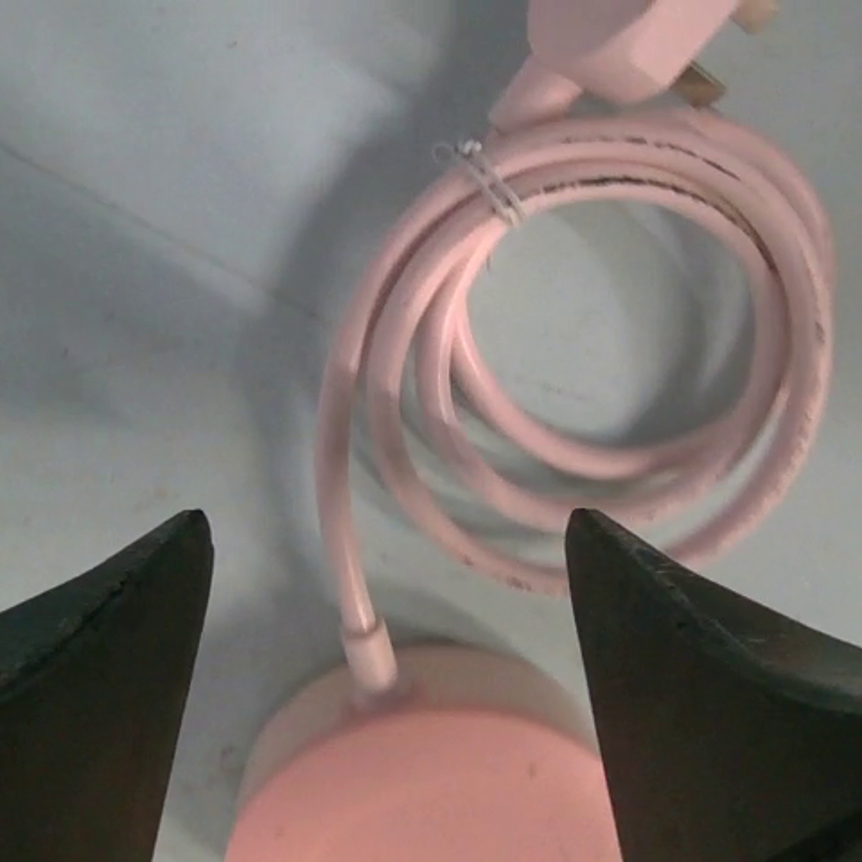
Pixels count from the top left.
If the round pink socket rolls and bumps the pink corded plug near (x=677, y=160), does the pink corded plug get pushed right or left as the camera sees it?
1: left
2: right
2
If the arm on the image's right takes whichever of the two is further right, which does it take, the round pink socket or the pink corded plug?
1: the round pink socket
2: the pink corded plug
2
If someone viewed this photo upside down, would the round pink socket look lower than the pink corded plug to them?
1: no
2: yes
1
